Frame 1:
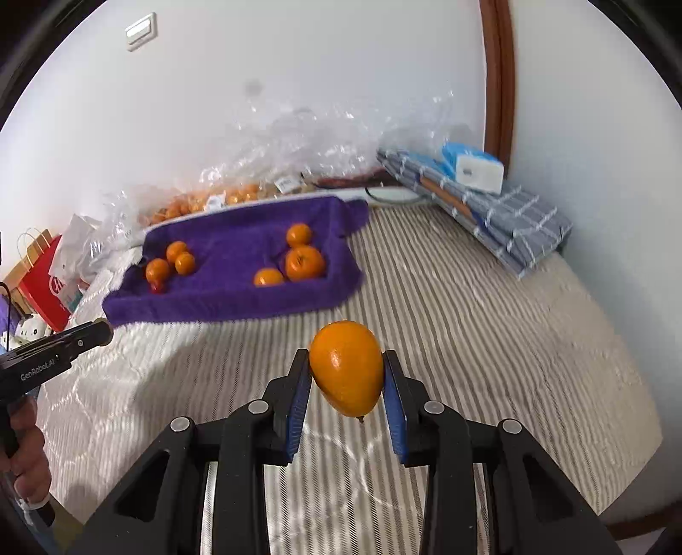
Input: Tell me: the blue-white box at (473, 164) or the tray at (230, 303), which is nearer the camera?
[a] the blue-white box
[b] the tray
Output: b
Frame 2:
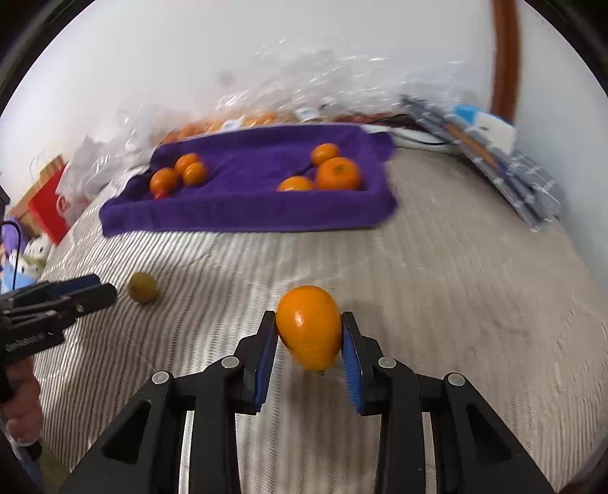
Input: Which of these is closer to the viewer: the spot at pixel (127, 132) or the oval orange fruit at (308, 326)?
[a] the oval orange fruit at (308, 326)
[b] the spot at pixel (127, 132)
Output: a
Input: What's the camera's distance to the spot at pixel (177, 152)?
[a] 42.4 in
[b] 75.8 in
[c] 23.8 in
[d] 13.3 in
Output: d
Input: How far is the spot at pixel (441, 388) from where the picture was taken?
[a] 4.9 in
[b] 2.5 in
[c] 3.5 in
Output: b
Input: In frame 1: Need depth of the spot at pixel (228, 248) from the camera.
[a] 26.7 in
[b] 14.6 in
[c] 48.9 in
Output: b
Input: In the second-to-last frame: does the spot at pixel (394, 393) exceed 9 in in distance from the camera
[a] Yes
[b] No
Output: b
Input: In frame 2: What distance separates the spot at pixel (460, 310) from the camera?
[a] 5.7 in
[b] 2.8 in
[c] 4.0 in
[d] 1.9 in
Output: a
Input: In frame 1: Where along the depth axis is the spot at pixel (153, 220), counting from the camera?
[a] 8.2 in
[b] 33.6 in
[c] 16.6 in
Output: c
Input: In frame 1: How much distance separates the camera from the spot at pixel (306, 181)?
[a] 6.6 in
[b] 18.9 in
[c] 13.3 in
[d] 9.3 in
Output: b
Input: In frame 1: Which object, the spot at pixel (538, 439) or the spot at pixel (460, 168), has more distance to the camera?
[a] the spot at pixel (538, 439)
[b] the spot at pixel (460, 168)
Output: b
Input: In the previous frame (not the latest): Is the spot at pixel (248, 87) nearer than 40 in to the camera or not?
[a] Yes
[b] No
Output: a
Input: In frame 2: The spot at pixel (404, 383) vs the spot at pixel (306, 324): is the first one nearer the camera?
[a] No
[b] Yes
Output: b
